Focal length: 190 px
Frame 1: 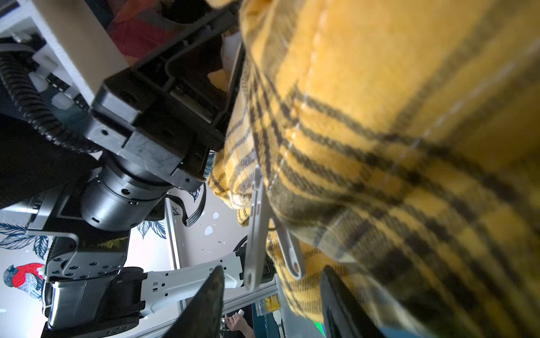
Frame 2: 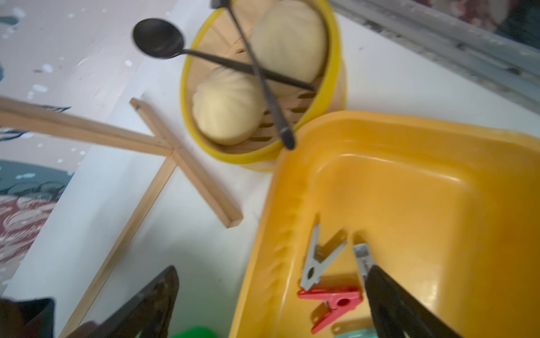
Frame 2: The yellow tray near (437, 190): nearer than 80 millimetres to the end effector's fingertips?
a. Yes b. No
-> b. No
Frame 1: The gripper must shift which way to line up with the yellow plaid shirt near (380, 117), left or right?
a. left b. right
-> b. right
